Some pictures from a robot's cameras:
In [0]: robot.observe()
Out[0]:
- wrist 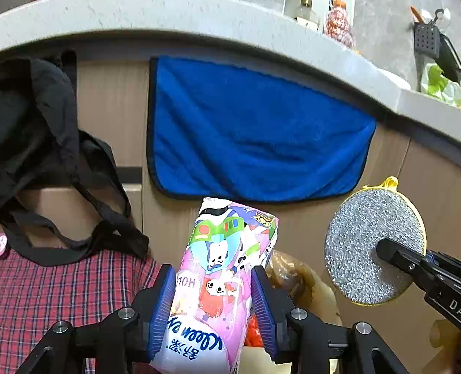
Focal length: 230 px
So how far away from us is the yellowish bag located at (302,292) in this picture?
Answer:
roughly 11.7 inches
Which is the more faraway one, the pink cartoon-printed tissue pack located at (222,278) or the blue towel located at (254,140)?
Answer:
the blue towel
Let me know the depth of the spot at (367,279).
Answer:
roughly 6.3 inches
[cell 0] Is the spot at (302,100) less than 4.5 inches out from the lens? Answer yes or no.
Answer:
no
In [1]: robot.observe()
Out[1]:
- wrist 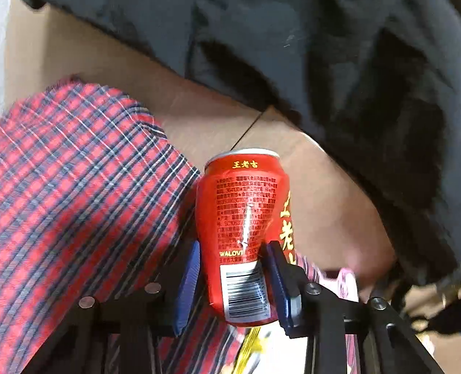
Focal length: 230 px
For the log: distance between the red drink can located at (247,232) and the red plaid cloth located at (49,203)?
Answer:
roughly 5.1 inches
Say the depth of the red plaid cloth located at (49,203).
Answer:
roughly 4.4 inches
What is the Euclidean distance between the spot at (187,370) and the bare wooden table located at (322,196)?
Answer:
roughly 6.7 inches
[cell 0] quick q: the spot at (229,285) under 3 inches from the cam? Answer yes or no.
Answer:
no
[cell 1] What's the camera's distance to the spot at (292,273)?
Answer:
roughly 3.4 inches
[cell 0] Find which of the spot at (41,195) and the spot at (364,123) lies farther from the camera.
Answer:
the spot at (364,123)
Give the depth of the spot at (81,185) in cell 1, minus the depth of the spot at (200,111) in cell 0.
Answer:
-4.2 inches
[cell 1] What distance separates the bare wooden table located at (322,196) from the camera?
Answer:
roughly 7.1 inches
